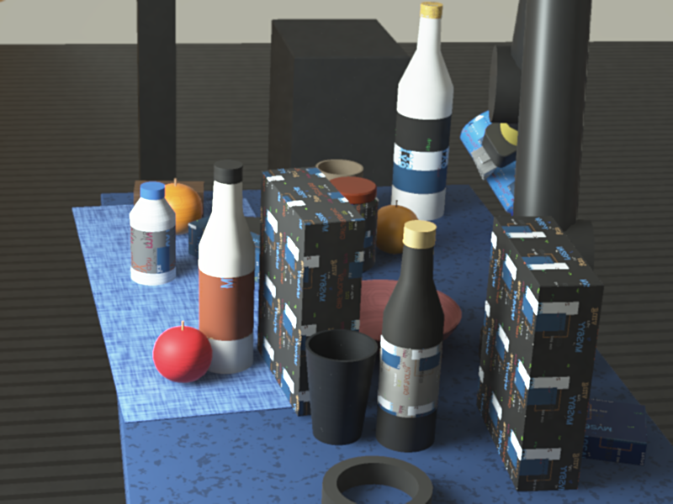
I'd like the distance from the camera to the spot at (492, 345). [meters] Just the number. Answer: 1.40
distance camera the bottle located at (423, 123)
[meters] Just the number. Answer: 1.90
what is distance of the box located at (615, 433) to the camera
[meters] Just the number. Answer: 1.37
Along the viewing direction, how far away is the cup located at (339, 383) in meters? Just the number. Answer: 1.34
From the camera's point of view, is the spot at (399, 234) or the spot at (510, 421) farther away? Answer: spot at (399, 234)
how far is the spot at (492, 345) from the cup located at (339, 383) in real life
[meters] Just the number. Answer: 0.17
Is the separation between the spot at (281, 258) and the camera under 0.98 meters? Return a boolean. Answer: false
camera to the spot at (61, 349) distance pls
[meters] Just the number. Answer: 3.38
